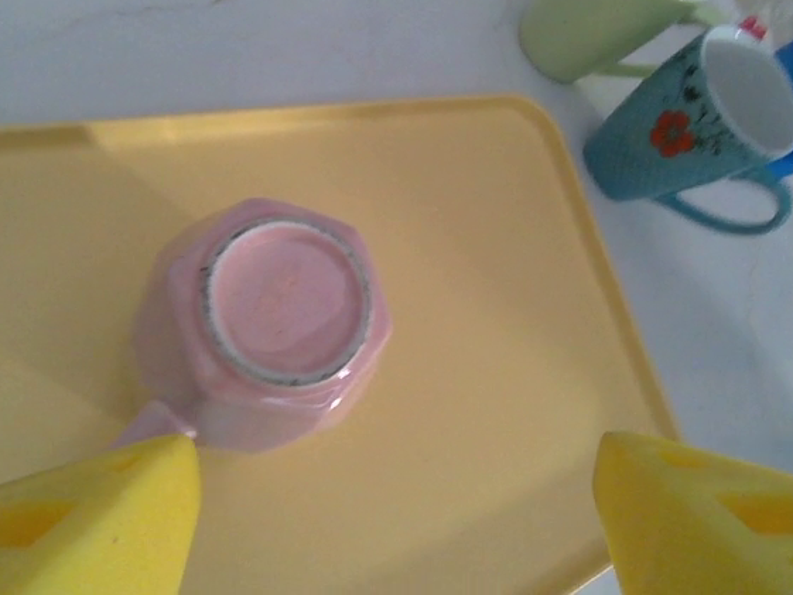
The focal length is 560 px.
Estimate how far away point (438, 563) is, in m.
0.256
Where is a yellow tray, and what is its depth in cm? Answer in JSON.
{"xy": [451, 485], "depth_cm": 27.0}
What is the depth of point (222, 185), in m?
0.267
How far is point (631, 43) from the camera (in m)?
0.351
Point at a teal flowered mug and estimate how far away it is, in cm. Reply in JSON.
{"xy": [713, 118], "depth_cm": 29.4}
